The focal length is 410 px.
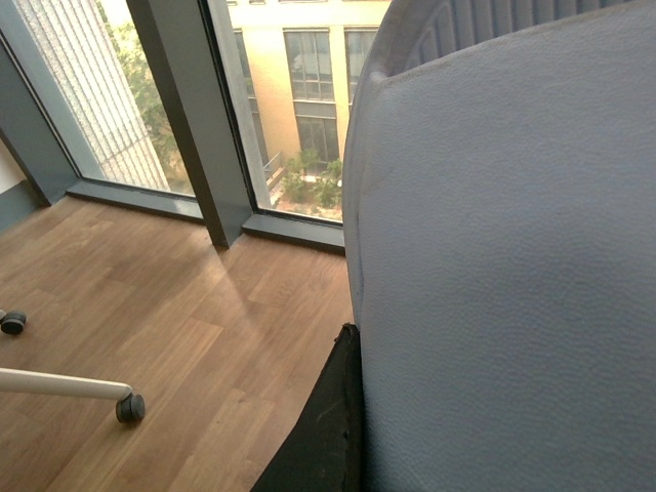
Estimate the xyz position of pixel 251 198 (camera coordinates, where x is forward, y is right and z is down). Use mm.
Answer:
(1209, -224, -158)

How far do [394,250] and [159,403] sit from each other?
2.830 feet

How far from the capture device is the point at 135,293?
1.076 meters

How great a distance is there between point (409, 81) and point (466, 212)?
2.8 centimetres

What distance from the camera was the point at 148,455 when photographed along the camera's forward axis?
0.726 m

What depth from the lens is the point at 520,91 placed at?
0.211ft

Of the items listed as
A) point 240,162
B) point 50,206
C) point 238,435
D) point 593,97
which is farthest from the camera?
point 50,206

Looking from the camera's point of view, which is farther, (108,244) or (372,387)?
(108,244)

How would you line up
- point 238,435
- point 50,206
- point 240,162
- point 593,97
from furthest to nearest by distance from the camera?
point 50,206
point 240,162
point 238,435
point 593,97

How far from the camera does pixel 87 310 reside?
1.047 meters

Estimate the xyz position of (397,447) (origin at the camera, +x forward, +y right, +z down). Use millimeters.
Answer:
(69, 12, 33)

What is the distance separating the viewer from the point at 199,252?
1.191 m

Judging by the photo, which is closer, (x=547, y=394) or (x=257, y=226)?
(x=547, y=394)

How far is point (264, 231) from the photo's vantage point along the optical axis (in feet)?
3.910

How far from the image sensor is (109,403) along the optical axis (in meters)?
0.822

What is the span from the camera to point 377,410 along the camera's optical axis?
73 mm

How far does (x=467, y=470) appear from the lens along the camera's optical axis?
2.52 inches

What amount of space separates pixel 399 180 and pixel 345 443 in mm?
44

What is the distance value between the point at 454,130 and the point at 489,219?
0.017 meters

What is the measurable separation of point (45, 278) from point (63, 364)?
0.385m

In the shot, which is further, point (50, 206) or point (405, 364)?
point (50, 206)

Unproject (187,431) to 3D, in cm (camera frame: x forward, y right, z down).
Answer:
(75.2, -26.0, 33.2)

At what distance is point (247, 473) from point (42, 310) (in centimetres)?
76.2
